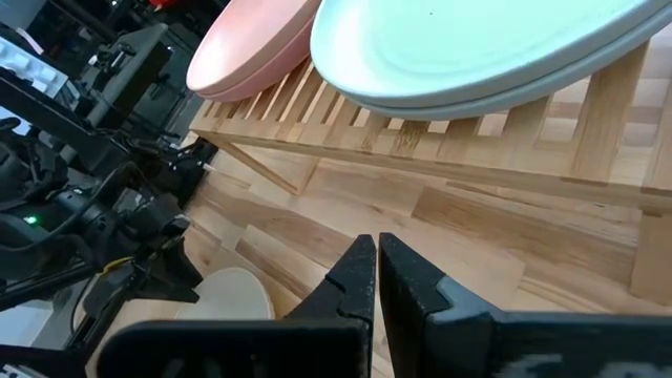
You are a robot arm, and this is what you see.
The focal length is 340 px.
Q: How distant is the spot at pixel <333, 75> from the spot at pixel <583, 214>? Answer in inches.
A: About 9.1 inches.
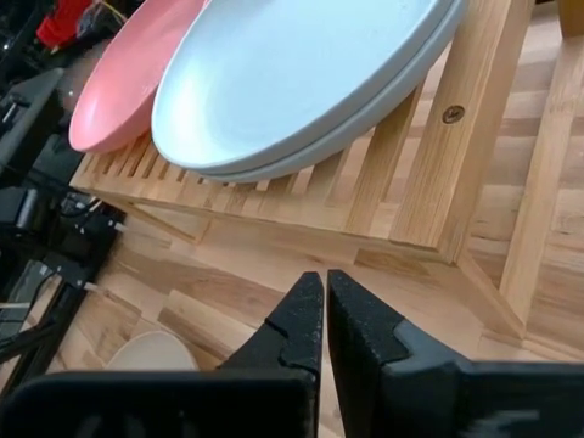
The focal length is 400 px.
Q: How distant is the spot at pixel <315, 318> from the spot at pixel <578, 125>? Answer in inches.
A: About 12.5 inches.
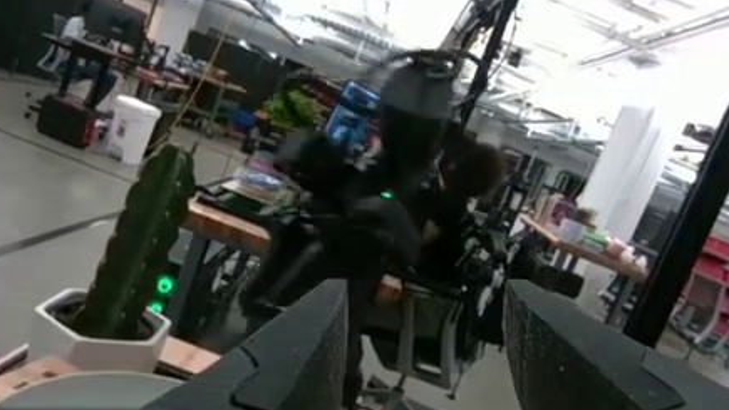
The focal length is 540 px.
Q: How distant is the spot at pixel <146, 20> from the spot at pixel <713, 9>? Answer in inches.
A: About 198.1 inches.
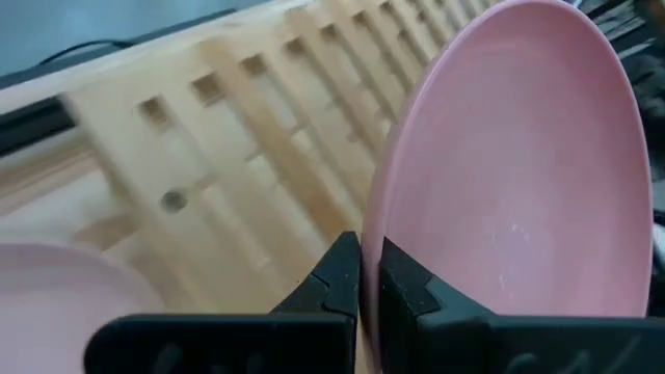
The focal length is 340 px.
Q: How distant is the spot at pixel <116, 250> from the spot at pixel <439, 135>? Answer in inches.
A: About 10.0 inches.
